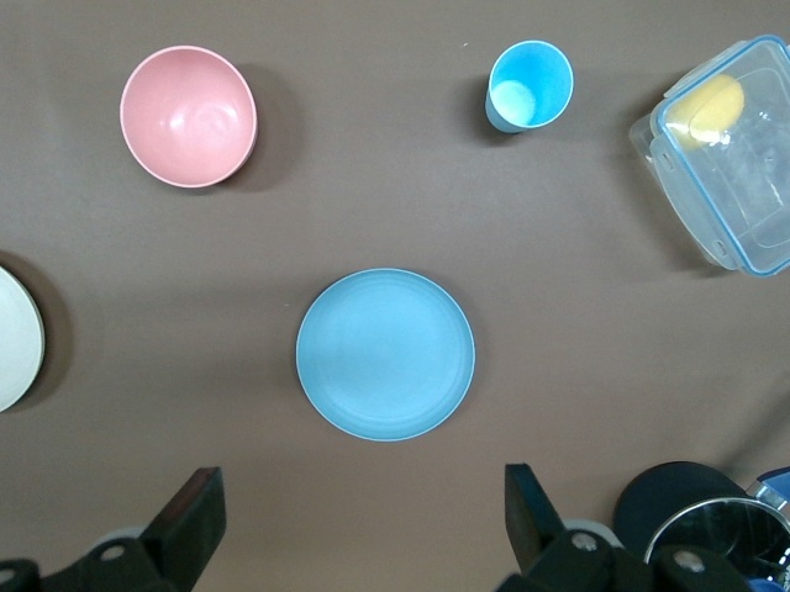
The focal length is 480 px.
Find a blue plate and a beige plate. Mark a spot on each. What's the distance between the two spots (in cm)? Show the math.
Blue plate: at (385, 353), depth ≈ 55.1 cm
Beige plate: at (15, 339), depth ≈ 53.4 cm
Difference across the image ≈ 41.8 cm
Depth difference = 55.1 − 53.4 = 1.7 cm
Straight-line distance = √(difference across the image² + depth difference²) = √(41.8² + 1.7²) = 41.8 cm
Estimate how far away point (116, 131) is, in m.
0.522
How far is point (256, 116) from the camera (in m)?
0.467
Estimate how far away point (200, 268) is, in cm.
54.2
